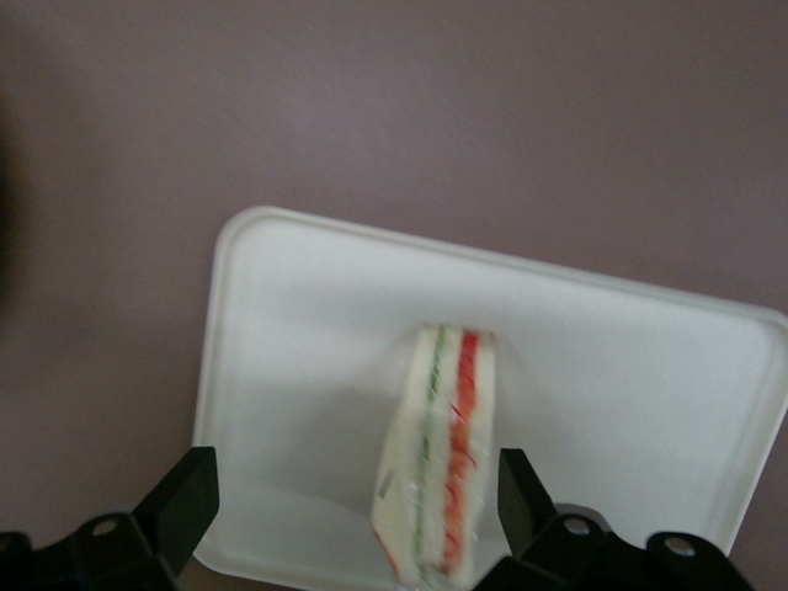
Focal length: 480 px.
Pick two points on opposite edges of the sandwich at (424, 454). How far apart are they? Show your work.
Actual size: about 7.1 cm
Opposite edges: (383, 446), (490, 467)
Size in the image = sqrt((490 - 383)^2 + (467 - 446)^2) = 109 px
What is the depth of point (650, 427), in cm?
32.0
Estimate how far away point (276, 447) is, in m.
0.33
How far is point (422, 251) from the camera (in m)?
0.30
